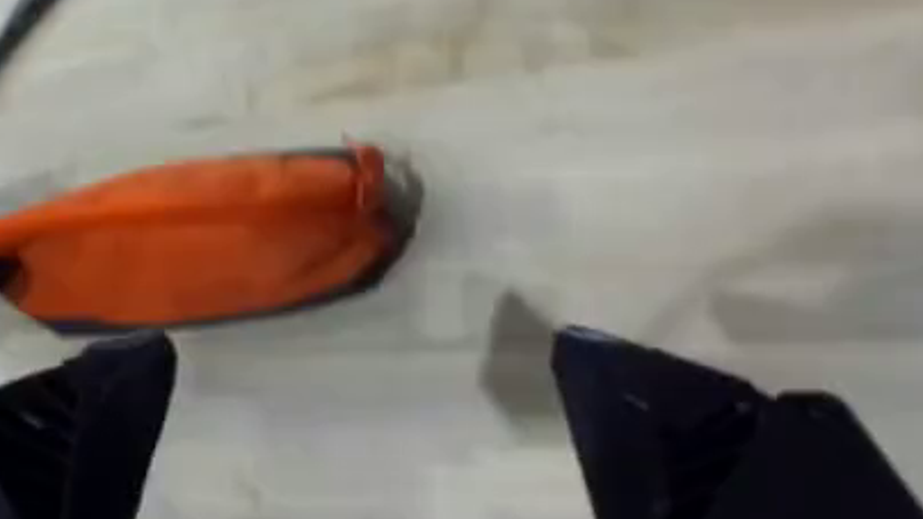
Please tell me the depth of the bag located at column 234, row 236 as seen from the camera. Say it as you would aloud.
thirty-eight centimetres

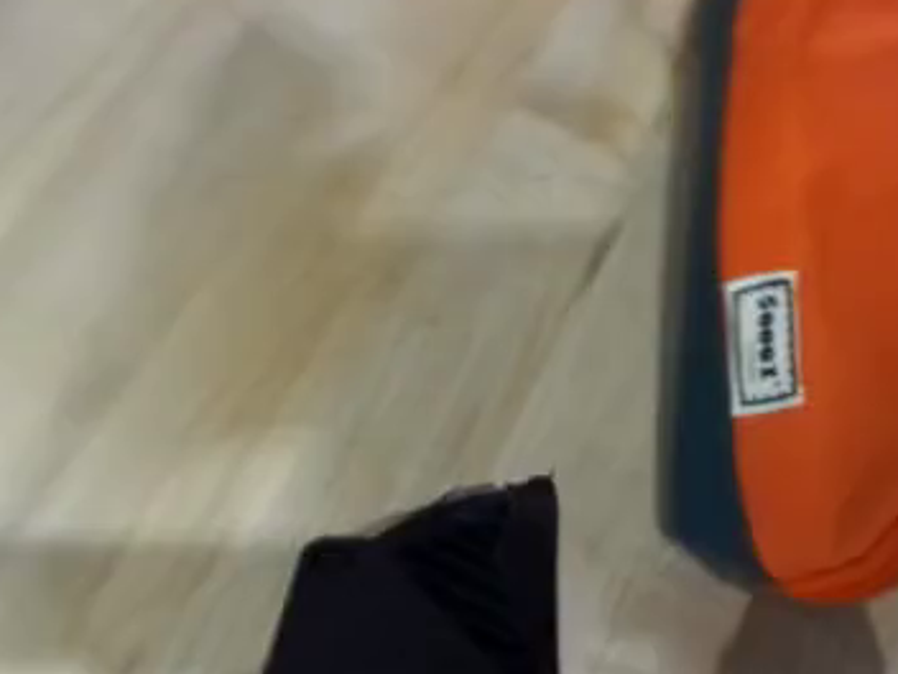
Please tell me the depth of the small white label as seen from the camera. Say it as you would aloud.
twenty-three centimetres

